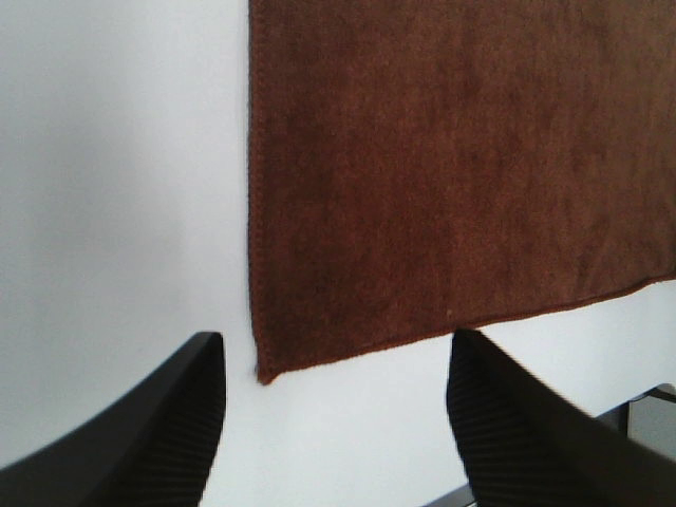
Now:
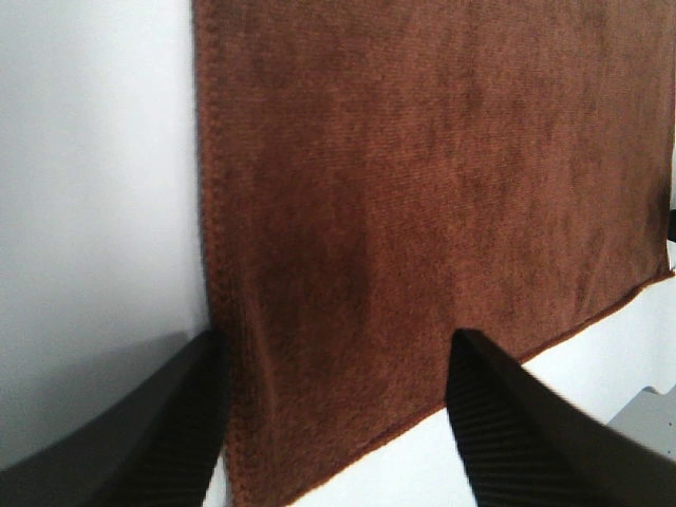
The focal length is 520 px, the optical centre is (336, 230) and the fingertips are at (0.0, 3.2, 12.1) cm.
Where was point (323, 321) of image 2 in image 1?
[337, 242]
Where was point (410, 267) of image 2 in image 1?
[411, 214]
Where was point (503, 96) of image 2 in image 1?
[500, 87]
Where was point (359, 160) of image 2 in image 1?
[369, 123]
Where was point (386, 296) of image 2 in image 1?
[390, 232]
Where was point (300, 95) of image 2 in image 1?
[323, 70]
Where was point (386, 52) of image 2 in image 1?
[392, 44]
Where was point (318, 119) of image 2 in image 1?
[337, 89]
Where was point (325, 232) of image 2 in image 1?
[341, 174]
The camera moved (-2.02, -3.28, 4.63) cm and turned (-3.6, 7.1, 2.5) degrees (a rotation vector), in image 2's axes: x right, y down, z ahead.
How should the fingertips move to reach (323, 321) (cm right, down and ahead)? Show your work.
In image 1: (337, 242)
Lens distortion: small
Corrected for the turn = (337, 242) rotated by (3.6, -7.1, -2.5) degrees = (272, 211)
Shift in y = 211 - 321 = -110 px
Pixels from centre = 211 - 230 = -19 px
Depth = (focal length × move down - pixels from centre × move ahead) / shift = (520 × (-3.28) - (-19) × 4.63) / (-110) = (-1705.6 - (-87.97)) / (-110) = -1617.63 / (-110) = 14.7 cm
Right of the camera = (x - centre x) × depth / focal length = (323 - 336) × 14.7 / 520 = -0.4 cm
Down from the camera = (y - centre y) × depth / focal length = (321 - 230) × 14.7 / 520 = 2.6 cm
From the fingertips = (right, down, depth) - fingertips = (-0.4, 2.6, 14.7) - (0.0, 3.2, 12.1) = (-0.4, -0.6, 2.6) cm
Between the fingers? no
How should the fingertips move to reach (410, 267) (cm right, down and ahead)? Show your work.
In image 1: (411, 214)
Lens distortion: small
Corrected for the turn = (411, 214) rotated by (3.6, -7.1, -2.5) degrees = (345, 180)
Shift in y = 180 - 267 = -87 px
Pixels from centre = 180 - 230 = -50 px
Depth = (focal length × move down - pixels from centre × move ahead) / shift = (520 × (-3.28) - (-50) × 4.63) / (-87) = (-1705.6 - (-231.5)) / (-87) = -1474.1 / (-87) = 16.9 cm
Right of the camera = (x - centre x) × depth / focal length = (410 - 336) × 16.9 / 520 = 2.4 cm
Down from the camera = (y - centre y) × depth / focal length = (267 - 230) × 16.9 / 520 = 1.2 cm
From the fingertips = (right, down, depth) - fingertips = (2.4, 1.2, 16.9) - (0.0, 3.2, 12.1) = (2.4, -2.0, 4.8) cm
Between the fingers? no
